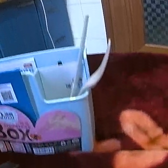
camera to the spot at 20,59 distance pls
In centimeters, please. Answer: 24.7
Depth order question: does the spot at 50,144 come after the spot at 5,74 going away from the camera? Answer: Yes
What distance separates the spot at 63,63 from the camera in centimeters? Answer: 24.6
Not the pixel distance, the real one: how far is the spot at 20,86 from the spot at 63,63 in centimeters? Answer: 7.4
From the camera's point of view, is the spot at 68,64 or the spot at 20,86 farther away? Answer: spot at 68,64
